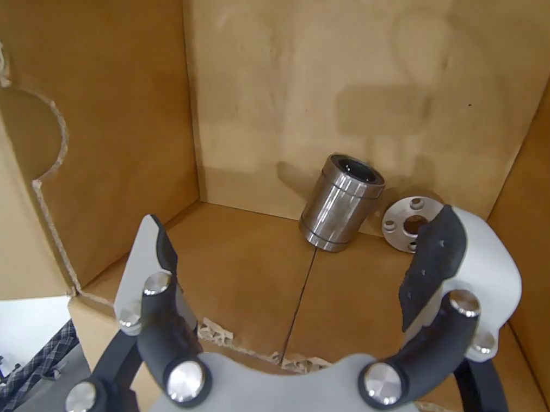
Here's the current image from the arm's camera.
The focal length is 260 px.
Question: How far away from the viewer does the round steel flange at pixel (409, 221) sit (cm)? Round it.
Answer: Roughly 23 centimeters.

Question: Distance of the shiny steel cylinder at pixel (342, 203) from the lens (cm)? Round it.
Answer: Its depth is about 21 centimeters.

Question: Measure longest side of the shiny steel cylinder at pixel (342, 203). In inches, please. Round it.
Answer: 3 inches, roughly.

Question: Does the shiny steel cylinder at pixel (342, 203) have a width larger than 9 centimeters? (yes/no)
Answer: No.

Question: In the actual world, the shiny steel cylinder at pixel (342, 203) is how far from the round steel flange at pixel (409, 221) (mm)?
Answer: Looks like 72 millimeters.

